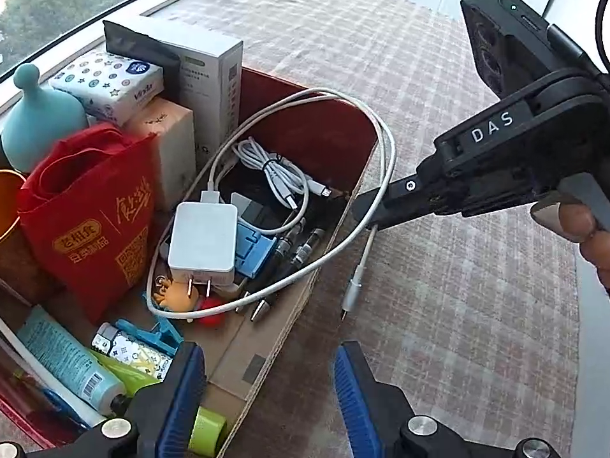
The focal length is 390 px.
Which half of a non-mirrored copy of this photo contains the teal bottle seen at [41, 123], right or left? Format: JSON
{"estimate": "left"}
If you stood behind the camera looking the way it points, which hand would be on the side of the white carton seen at [206, 78]: left or right? Format: JSON
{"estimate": "left"}
Were the white charger brick seen at [201, 238] and the teal bottle seen at [41, 123] swapped, would the camera then see the teal bottle seen at [41, 123] to the left or right of the white charger brick seen at [201, 238]? Format: JSON
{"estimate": "right"}
Using top-left origin pixel coordinates, which of the white charger brick seen at [201, 238] or the teal bottle seen at [41, 123] has the maximum vertical coordinate? Format: JSON
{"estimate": "the white charger brick"}
